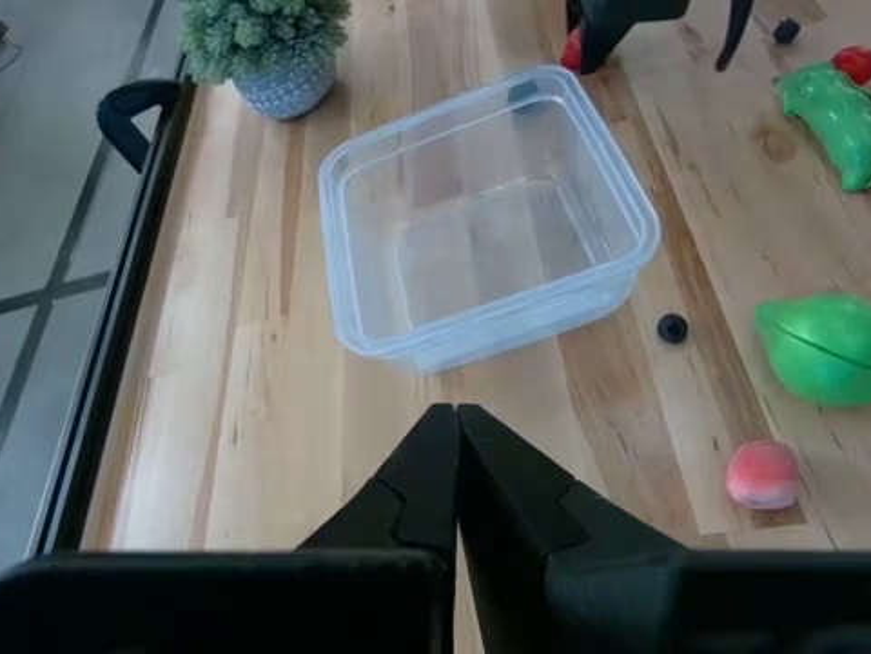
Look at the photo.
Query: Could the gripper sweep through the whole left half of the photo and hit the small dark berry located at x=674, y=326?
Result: no
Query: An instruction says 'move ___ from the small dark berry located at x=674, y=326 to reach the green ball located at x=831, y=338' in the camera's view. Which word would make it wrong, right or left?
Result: left
